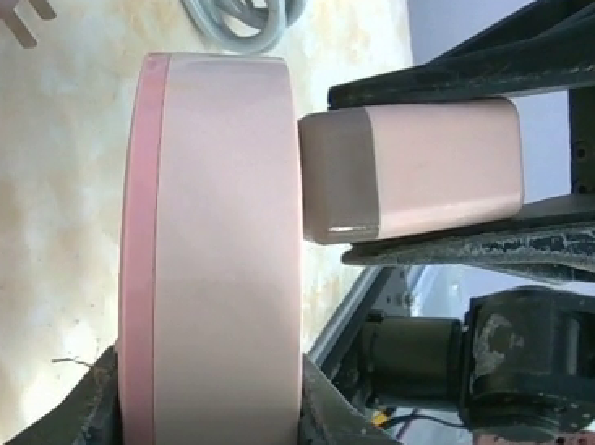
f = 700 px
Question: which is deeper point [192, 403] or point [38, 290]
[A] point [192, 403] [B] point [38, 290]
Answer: B

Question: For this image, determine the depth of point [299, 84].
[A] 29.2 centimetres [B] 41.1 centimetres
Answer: B

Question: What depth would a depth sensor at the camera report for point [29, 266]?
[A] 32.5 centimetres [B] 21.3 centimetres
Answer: B

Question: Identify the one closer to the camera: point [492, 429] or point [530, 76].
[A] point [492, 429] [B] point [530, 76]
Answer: B

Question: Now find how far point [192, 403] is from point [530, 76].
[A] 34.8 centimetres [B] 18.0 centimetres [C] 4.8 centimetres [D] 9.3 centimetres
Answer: D

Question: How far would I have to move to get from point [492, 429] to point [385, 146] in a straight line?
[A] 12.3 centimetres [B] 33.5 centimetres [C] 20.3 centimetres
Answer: B

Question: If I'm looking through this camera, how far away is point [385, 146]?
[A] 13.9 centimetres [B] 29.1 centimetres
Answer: A

